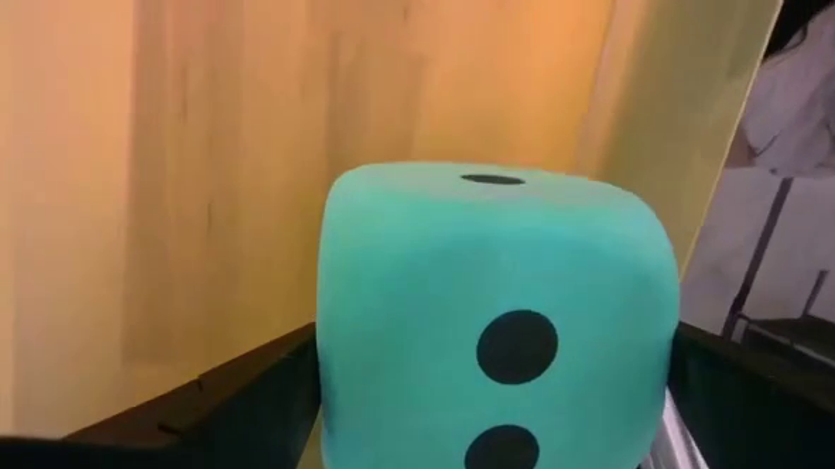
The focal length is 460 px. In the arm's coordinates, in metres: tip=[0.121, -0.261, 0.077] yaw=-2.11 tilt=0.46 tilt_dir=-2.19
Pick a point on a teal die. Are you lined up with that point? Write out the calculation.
Teal die: pixel (488, 332)
Going straight down, the gripper lands at: (498, 338)
Offset right in the image ≈ -0.011 m
Offset up in the image ≈ 0.013 m
Image right, in the arm's axes = (cos(yaw), sin(yaw)) = (cos(-2.11), sin(-2.11)) = (-0.513, -0.858)
Image up, in the arm's axes = (-sin(yaw), cos(yaw)) = (0.858, -0.513)
Move = offset right × image right + offset up × image up = -0.011 × (-0.513, -0.858) + 0.013 × (0.858, -0.513) = (0.017, 0.003) m
New position = tip + move = (0.121, -0.261) + (0.017, 0.003) = (0.138, -0.258) m
Distance to move = √(0.017² + 0.003²) = 0.017 m
Lined up (within 0.02 m)? 0.017 < 0.02, so yes
